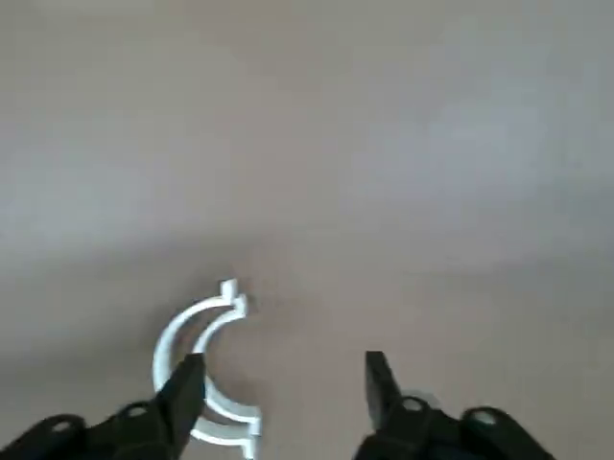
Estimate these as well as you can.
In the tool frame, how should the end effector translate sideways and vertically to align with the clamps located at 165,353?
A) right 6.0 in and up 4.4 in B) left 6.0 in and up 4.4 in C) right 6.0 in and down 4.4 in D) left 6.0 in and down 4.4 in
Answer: D
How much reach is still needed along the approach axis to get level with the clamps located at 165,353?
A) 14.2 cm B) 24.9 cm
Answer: B
